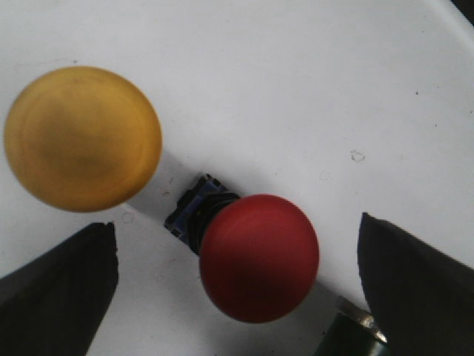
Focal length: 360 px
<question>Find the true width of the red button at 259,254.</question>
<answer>Roughly 3.8 cm.</answer>
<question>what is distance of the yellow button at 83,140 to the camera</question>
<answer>Roughly 9.3 cm.</answer>
